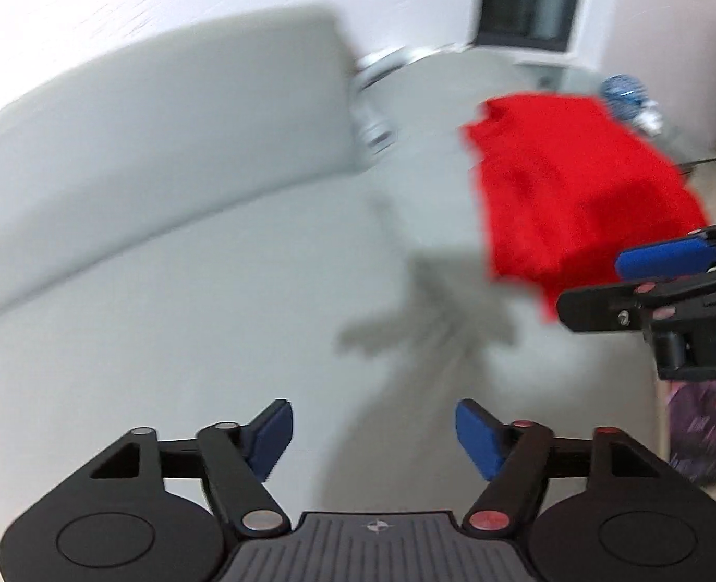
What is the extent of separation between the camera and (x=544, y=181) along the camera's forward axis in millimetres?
293

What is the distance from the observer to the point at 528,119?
341 millimetres

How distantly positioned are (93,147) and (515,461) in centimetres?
58.5

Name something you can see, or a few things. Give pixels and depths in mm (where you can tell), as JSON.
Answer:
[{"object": "pale grey sofa seat", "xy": [217, 313], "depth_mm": 366}, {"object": "red garment", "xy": [582, 193], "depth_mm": 265}, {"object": "glass side table", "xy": [556, 73]}]

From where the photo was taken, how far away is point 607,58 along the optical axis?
2.449ft

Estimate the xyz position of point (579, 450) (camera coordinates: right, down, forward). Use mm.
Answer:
(53, 38, 77)

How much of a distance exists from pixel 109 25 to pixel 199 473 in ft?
2.050

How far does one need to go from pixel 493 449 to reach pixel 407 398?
223 millimetres

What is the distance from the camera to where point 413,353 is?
0.342 meters

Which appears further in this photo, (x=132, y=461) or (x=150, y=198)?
(x=150, y=198)

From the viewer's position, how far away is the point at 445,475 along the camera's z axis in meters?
0.267

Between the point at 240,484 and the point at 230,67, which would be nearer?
the point at 240,484

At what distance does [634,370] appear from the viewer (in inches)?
9.88

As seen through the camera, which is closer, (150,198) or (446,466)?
(446,466)

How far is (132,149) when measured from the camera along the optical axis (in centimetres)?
44.1

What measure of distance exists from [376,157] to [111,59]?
0.403m

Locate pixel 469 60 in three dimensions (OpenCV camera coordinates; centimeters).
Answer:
(16.5, -35.4, 50.1)

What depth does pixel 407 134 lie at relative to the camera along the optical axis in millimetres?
451
